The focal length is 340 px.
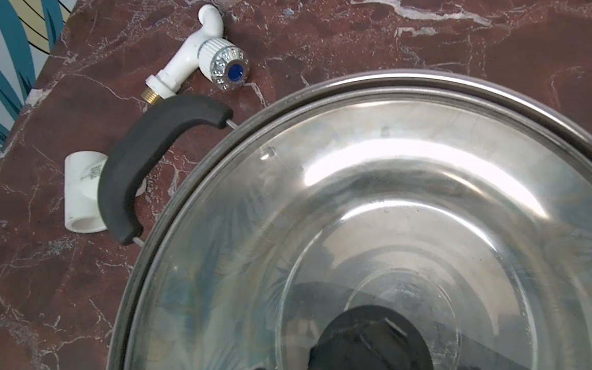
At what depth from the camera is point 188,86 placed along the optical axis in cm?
36.9

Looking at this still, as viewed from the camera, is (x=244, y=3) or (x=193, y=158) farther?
(x=244, y=3)

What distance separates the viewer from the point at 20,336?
359mm

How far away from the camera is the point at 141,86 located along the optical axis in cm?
39.1

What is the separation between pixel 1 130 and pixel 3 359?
0.259 m

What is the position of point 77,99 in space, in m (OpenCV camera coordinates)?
(-0.223, -0.083, 0.415)

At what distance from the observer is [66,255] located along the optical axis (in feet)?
1.200

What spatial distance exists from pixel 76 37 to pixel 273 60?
9.60 inches

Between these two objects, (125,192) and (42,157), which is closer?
(125,192)

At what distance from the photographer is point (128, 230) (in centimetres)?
19.8

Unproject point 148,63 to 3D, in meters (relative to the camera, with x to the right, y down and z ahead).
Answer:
(-0.147, -0.118, 0.395)

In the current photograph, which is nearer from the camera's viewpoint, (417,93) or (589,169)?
(589,169)

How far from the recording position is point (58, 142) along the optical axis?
1.337 ft

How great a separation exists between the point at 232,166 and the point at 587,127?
261 mm

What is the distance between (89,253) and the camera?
1.171ft

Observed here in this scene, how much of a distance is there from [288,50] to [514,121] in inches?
9.57

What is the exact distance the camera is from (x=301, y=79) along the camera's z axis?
12.88 inches
